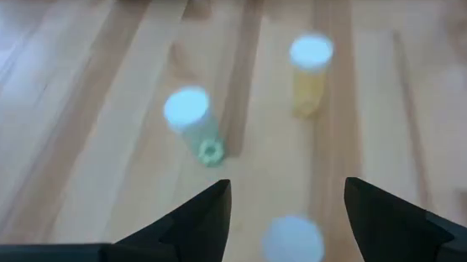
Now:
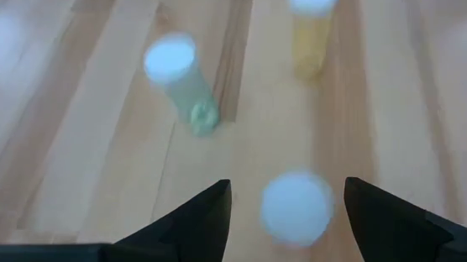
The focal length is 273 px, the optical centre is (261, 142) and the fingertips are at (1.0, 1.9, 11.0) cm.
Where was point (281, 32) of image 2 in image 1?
[283, 75]
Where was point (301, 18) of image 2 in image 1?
[300, 71]
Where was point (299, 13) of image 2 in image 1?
[298, 68]
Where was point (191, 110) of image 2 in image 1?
[201, 144]
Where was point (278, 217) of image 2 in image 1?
[276, 252]
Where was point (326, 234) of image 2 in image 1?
out of view
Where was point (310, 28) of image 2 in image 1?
[307, 79]
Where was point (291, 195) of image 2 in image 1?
[288, 234]
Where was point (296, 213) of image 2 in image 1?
[292, 251]
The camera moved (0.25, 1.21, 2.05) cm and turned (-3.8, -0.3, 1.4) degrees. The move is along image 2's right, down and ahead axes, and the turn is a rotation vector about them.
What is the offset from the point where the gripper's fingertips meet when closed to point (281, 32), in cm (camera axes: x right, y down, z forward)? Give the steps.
In image 1: (283, 75)
Lens distortion: small
Corrected for the turn = (283, 75) rotated by (3.8, 0.3, -1.4) degrees = (283, 55)
Disparity in y = 55 - 32 = 23 px
Pixels from centre = 55 - 142 = -87 px
Depth = (focal length × move down - pixels from centre × move ahead) / disparity = (273 × 1.21 - (-87) × 2.05) / 23 = (330.33 - (-178.35)) / 23 = 508.68 / 23 = 22.1 cm
Right of the camera = (x - centre x) × depth / focal length = (281 - 261) × 22.1 / 273 = 1.6 cm
Down from the camera = (y - centre y) × depth / focal length = (32 - 142) × 22.1 / 273 = -8.9 cm
Offset = (right, down, depth) - fingertips = (1.6, -8.9, 22.1) - (1.0, 1.9, 11.0) = (0.6, -10.8, 11.1) cm
Between the fingers? no
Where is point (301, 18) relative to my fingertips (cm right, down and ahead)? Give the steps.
In image 1: (300, 71)
Lens distortion: small
Corrected for the turn = (300, 71) rotated by (3.8, 0.3, -1.4) degrees = (300, 50)
Disparity in y = 50 - 18 = 32 px
Pixels from centre = 50 - 142 = -92 px
Depth = (focal length × move down - pixels from centre × move ahead) / disparity = (273 × 1.21 - (-92) × 2.05) / 32 = (330.33 - (-188.6)) / 32 = 518.93 / 32 = 16.2 cm
Right of the camera = (x - centre x) × depth / focal length = (301 - 261) × 16.2 / 273 = 2.4 cm
Down from the camera = (y - centre y) × depth / focal length = (18 - 142) × 16.2 / 273 = -7.4 cm
Offset = (right, down, depth) - fingertips = (2.4, -7.4, 16.2) - (1.0, 1.9, 11.0) = (1.4, -9.3, 5.2) cm
Between the fingers? no
